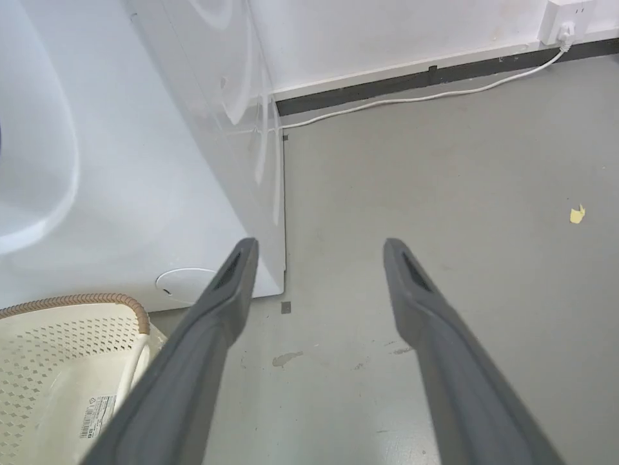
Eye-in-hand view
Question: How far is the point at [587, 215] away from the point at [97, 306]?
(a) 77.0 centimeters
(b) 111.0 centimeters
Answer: (a)

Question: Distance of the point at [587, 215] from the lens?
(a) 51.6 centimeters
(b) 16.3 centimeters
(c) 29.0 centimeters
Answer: (a)

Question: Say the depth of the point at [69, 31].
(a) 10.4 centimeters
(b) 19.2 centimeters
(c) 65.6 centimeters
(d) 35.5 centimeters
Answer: (b)

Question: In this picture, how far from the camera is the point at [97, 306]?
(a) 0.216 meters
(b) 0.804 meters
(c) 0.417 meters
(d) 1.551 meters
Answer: (c)

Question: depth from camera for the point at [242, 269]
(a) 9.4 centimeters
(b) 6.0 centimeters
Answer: (a)

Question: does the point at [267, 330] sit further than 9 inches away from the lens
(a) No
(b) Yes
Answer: (b)

